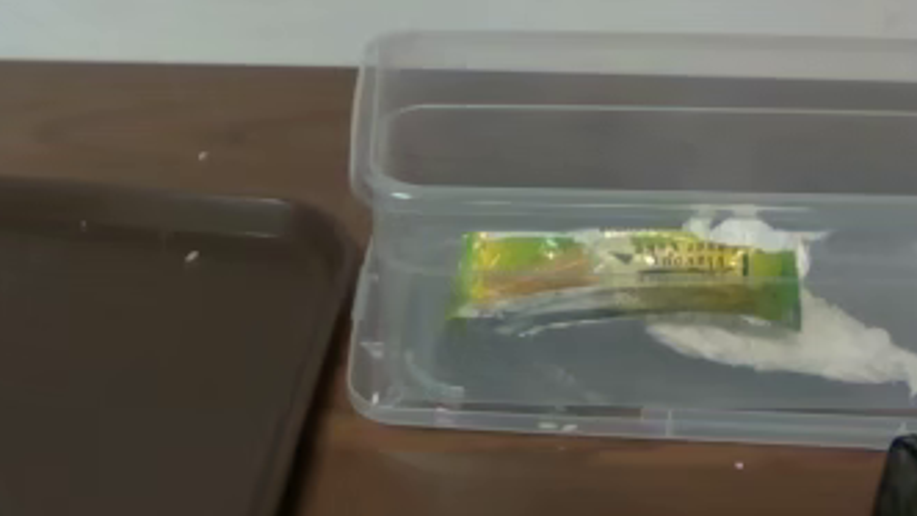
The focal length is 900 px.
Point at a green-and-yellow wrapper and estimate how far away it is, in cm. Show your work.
Pixel: (603, 271)
Edge pixels: (460, 269), (797, 280)
Size in the image = √((797 − 460)² + (280 − 269)²) = 337 px
Actual size ≈ 12.7 cm
Depth = focal length × actual size ÷ size in the image = 900 × 12.7 ÷ 337 = 33.9 cm
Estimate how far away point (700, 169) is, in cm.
40.8
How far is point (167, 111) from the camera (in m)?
0.557
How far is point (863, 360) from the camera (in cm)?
33.1
